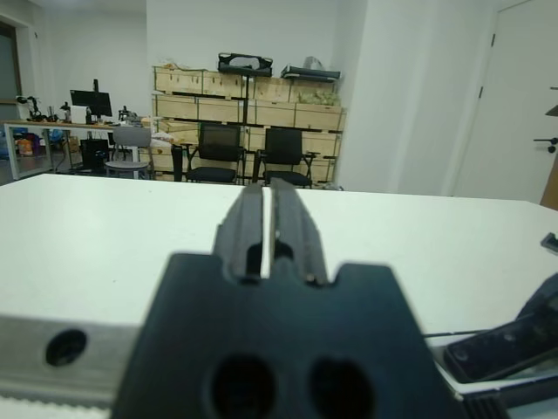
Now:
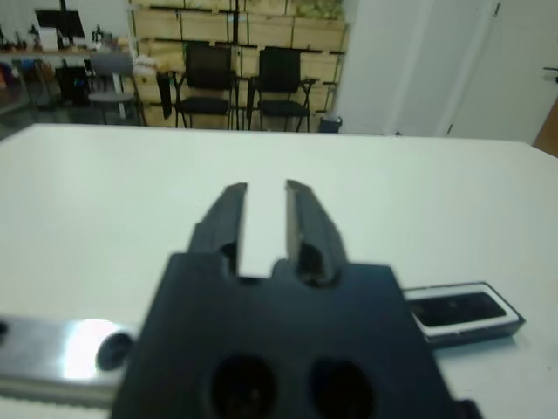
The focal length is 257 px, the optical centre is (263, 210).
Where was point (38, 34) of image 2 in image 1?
[70, 110]
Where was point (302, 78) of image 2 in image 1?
[304, 153]
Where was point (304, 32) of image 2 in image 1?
[305, 115]
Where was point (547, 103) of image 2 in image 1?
[543, 171]
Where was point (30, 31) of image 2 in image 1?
[62, 107]
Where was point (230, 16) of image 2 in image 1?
[241, 101]
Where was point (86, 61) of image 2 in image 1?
[110, 134]
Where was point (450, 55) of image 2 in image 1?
[440, 133]
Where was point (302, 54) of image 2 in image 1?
[303, 132]
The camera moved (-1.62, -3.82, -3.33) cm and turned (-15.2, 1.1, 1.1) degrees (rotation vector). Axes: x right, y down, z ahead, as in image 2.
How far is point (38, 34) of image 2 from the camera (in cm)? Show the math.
Match in image 1: (70, 110)
Lens distortion: too large to triangulate
Estimated depth ≈ 248.8 cm
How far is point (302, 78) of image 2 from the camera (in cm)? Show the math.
Match in image 1: (304, 153)
Lens distortion: small
Without the rotation = (304, 153) rotated by (15.2, -1.1, -1.1) degrees = (301, 75)
Disparity in y = 75 - 78 = -3 px, too small to triangulate
Estimated depth ≈ 291.9 cm
